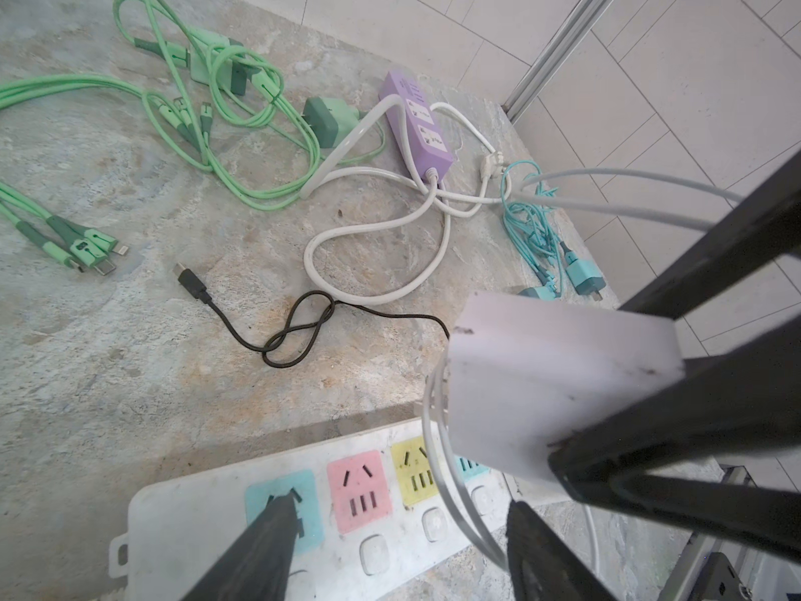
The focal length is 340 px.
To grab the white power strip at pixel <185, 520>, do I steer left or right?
left
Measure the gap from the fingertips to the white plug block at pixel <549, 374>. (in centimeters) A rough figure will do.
5 centimeters
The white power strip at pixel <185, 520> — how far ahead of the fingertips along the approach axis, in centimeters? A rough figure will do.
4 centimeters
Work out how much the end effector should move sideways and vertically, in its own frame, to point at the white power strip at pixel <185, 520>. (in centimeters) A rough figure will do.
9 centimeters to the left, 5 centimeters down
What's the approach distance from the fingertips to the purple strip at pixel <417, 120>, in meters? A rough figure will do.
0.40 meters
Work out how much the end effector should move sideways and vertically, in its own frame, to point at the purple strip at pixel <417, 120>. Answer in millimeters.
25 millimeters to the right, 107 millimeters up
